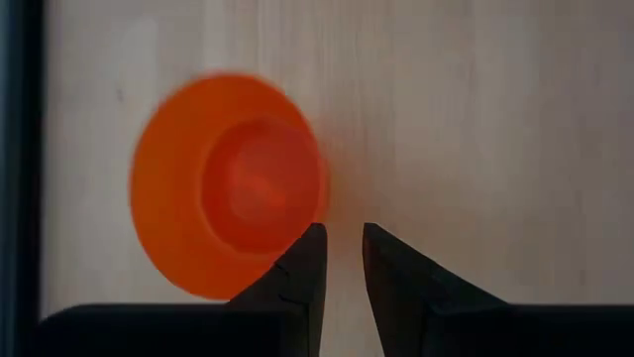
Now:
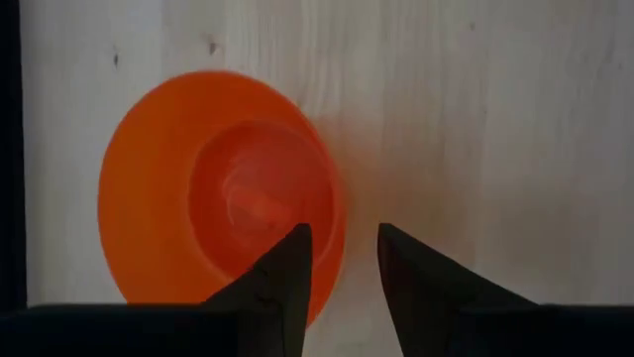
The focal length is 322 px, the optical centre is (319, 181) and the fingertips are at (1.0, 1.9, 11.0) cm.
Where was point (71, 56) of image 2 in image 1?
[85, 95]
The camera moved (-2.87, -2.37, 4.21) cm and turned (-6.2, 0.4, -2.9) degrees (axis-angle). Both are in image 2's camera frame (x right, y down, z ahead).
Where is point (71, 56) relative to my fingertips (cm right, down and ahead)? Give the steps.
Match in image 1: (85, 95)
Lens distortion: small, but the shift is too small to rely on once the turn is undone
Depth by eye ≈ 21.5 cm
Right of the camera ≈ -16.8 cm
Down from the camera ≈ -8.5 cm
Offset = (right, down, depth) − fingertips = (-16.8, -8.5, 21.5) − (1.0, 1.9, 11.0) = (-17.8, -10.4, 10.5) cm
Between the fingers? no
